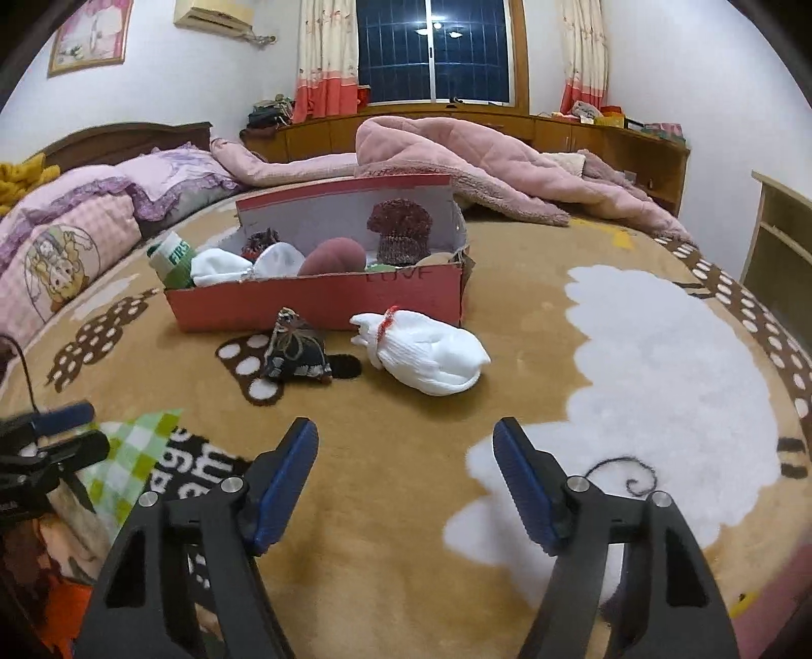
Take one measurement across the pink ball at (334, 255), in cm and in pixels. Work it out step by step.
Actual span ≈ 4.5 cm
Opposite edges: (306, 257), (365, 253)
Span in pixels = √((365 − 306)² + (257 − 253)²) = 59 px
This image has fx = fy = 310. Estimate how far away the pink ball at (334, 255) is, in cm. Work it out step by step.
Depth = focal length × actual span ÷ span in pixels = 310 × 4.5 ÷ 59 = 23.6 cm
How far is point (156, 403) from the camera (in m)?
0.181
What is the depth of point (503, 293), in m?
0.264
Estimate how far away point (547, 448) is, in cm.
14.3
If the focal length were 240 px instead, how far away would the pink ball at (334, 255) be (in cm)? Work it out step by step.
Depth = focal length × actual span ÷ span in pixels = 240 × 4.5 ÷ 59 = 18.3 cm
